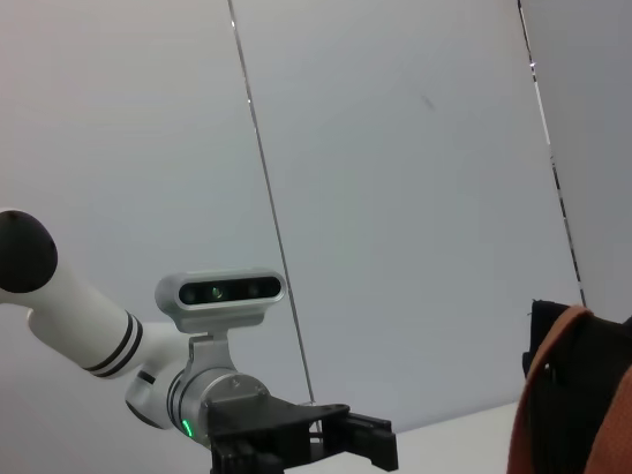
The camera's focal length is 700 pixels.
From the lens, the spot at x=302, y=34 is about 903 millimeters away.
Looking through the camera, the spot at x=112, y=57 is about 847 millimeters away.
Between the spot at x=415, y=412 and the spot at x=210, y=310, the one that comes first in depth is the spot at x=210, y=310.
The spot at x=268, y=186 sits 884 millimeters from the camera.
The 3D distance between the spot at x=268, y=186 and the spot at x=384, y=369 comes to 282 millimeters.
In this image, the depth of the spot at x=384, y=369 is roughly 912 millimeters.
